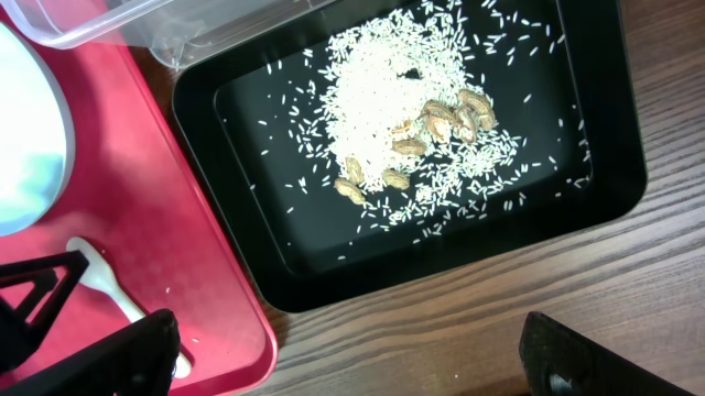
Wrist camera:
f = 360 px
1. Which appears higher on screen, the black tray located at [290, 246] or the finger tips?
the black tray located at [290, 246]
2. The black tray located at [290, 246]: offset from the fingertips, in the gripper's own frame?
0.049 m to the left, 0.088 m down and 0.177 m forward
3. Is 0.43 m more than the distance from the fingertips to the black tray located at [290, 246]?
yes
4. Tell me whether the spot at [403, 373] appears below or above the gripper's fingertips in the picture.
below
